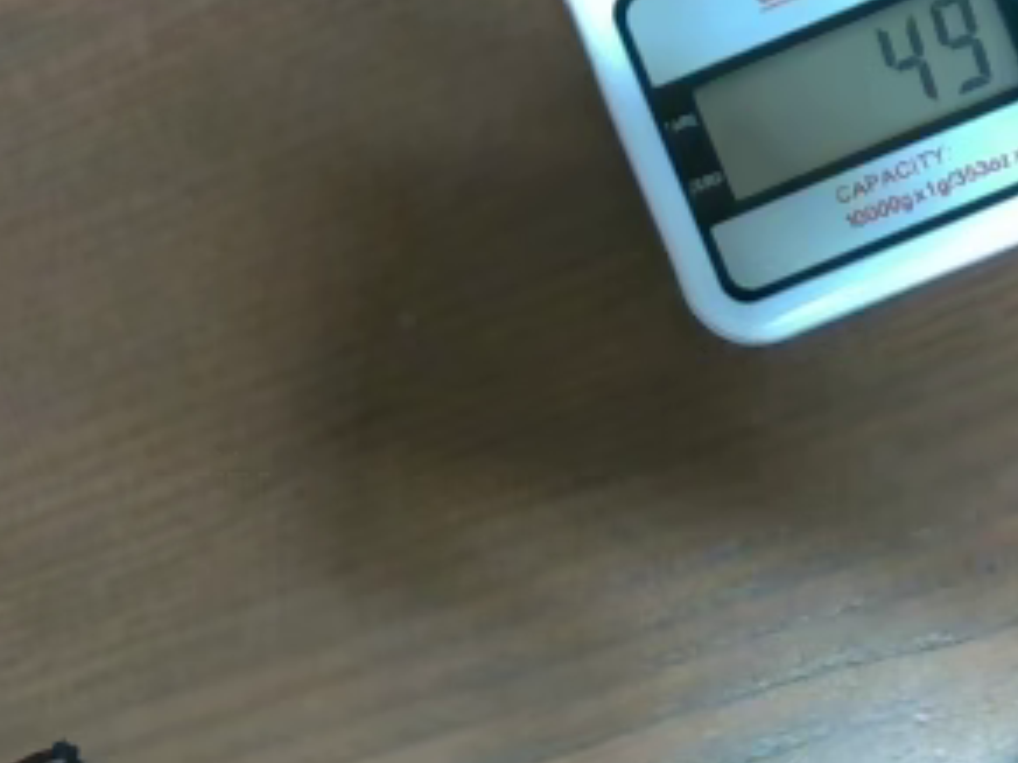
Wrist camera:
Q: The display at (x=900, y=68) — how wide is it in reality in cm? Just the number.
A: 2.1
